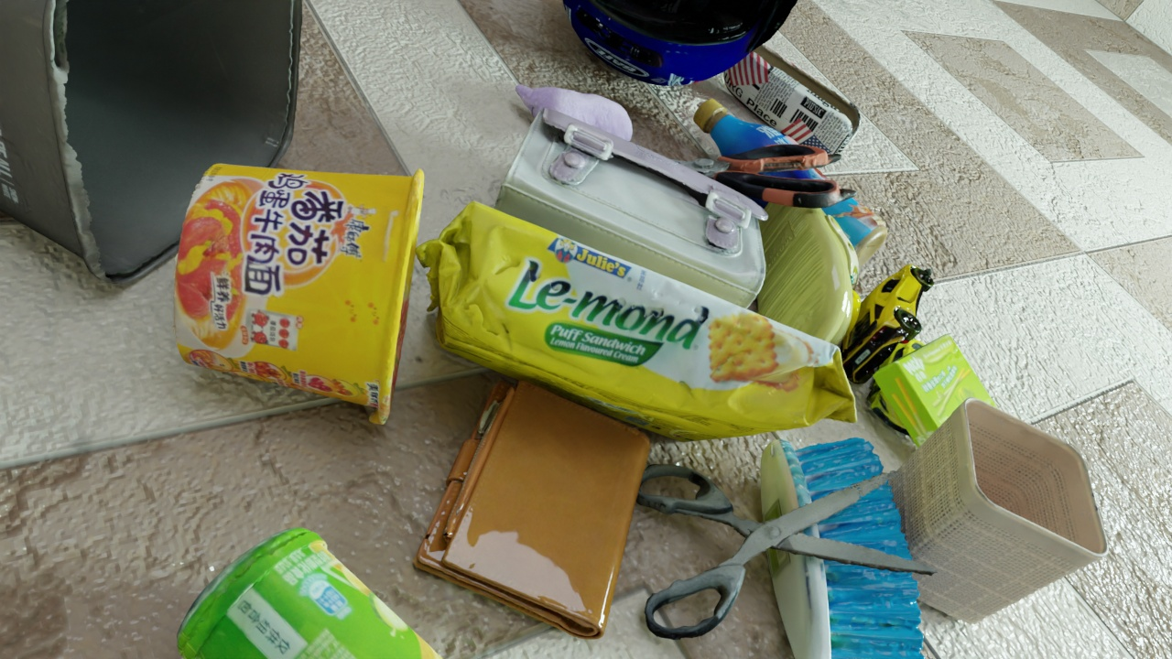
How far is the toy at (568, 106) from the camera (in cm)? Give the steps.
Endpoints: (515, 91), (631, 121)
Actual size: about 10.8 cm
Size in pixels = sqrt((631 - 515)^2 + (121 - 91)^2) = 120 px
Focal length: about 840 px
Depth = focal length * actual size / size in pixels = 840 * 10.8 / 120 = 75.6 cm
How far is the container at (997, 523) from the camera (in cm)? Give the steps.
Endpoints: (909, 550), (1084, 462)
Actual size: about 12.6 cm
Size in pixels = sqrt((1084 - 909)^2 + (550 - 462)^2) = 196 px
Depth = focal length * actual size / size in pixels = 840 * 12.6 / 196 = 54.0 cm
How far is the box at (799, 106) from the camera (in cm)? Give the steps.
Endpoints: (735, 65), (850, 141)
Actual size: about 15.2 cm
Size in pixels = sqrt((850 - 735)^2 + (141 - 65)^2) = 138 px
Depth = focal length * actual size / size in pixels = 840 * 15.2 / 138 = 92.5 cm
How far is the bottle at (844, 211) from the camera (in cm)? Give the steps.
Endpoints: (701, 102), (881, 247)
Actual size: about 22.0 cm
Size in pixels = sqrt((881 - 701)^2 + (247 - 102)^2) = 231 px
Depth = focal length * actual size / size in pixels = 840 * 22.0 / 231 = 80.0 cm
